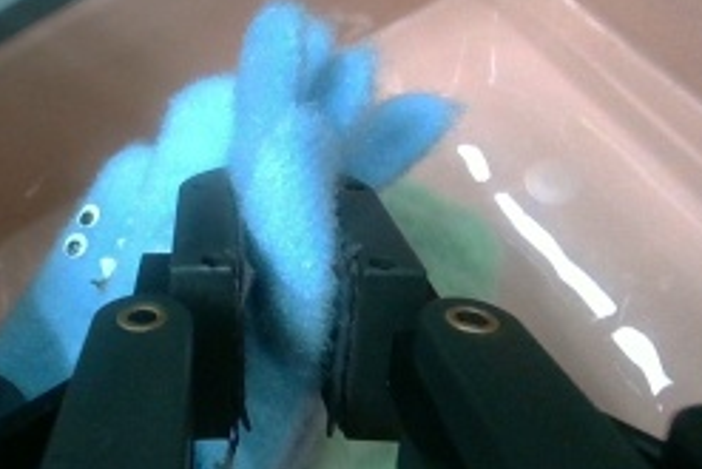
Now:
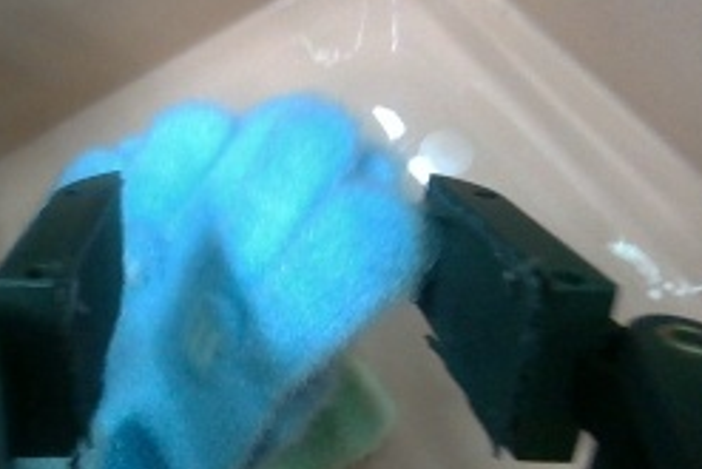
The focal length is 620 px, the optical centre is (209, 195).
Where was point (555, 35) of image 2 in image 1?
[666, 68]
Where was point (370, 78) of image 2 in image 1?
[470, 109]
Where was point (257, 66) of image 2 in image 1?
hidden
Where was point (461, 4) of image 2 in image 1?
[565, 37]
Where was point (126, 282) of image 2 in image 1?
hidden
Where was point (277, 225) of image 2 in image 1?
moved
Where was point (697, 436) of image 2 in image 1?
on the gripper
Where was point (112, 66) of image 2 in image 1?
hidden
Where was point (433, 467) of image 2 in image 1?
out of view
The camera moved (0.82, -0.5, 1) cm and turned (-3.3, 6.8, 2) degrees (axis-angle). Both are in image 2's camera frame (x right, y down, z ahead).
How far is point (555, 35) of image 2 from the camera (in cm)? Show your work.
Match in image 1: (666, 68)
Lens distortion: small
Corrected for the turn = (666, 68) rotated by (3.3, -6.8, -2) degrees = (561, 27)
Shift in y = 27 - 35 = -8 px, too small to triangulate
Estimated depth ≈ 19.4 cm
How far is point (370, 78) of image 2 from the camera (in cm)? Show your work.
Match in image 1: (470, 109)
Lens distortion: small
Corrected for the turn = (470, 109) rotated by (3.3, -6.8, -2) degrees = (386, 69)
Shift in x = 386 - 370 = 16 px
Pixels from centre = 386 - 209 = 177 px
Depth = (focal length × move right - pixels from centre × move ahead) / shift = (620 × 0.82 - 177 × 1) / 16 = (508.4 - 177) / 16 = 331.4 / 16 = 20.7 cm
